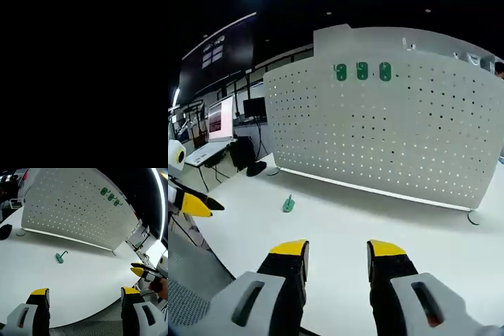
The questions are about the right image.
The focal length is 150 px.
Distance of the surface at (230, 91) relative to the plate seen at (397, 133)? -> Around 635.1cm, point to point.
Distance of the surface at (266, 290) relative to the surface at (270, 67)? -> Around 495.1cm, point to point.
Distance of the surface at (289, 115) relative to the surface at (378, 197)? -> Around 35.7cm, point to point.
